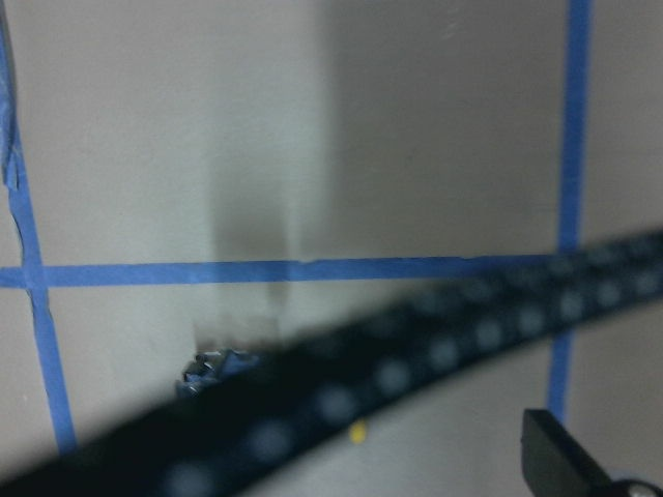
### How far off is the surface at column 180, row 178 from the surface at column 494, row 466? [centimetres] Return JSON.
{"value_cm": 21.0}

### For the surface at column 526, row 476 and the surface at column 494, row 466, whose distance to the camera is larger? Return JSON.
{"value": "surface at column 494, row 466"}

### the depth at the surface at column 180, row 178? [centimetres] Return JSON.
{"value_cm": 21.1}

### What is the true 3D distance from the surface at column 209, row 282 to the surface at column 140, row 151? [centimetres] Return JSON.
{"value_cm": 6.5}

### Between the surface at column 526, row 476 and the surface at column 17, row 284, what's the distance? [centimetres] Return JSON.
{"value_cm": 22.4}

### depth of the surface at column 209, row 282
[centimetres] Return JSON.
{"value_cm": 22.2}

